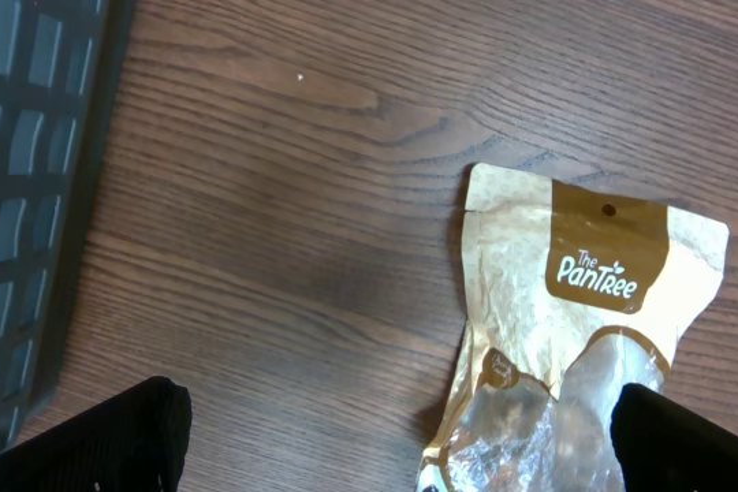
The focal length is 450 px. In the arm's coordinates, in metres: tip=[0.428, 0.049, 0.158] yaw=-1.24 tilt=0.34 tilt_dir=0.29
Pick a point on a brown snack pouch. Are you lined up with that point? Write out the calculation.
Brown snack pouch: pixel (595, 265)
Going straight down, the gripper lands at: (390, 272)
Error right in the picture: about 0.105 m
Error up in the picture: about 0.009 m
Picture right, in the arm's axes = (cos(yaw), sin(yaw)) = (cos(-1.24), sin(-1.24)) = (0.325, -0.946)
Picture up, in the arm's axes = (-sin(yaw), cos(yaw)) = (0.946, 0.325)
Move = error right * picture right + error up * picture up = 0.105 * (0.325, -0.946) + 0.009 * (0.946, 0.325) = (0.043, -0.096) m
Goal = tip + move = (0.428, 0.049) + (0.043, -0.096) = (0.471, -0.047) m
Length of the move = sqrt(0.043^2 + (-0.096)^2) = 0.105 m
Lined up (within 0.02 m)? 0.105 >= 0.02, so no
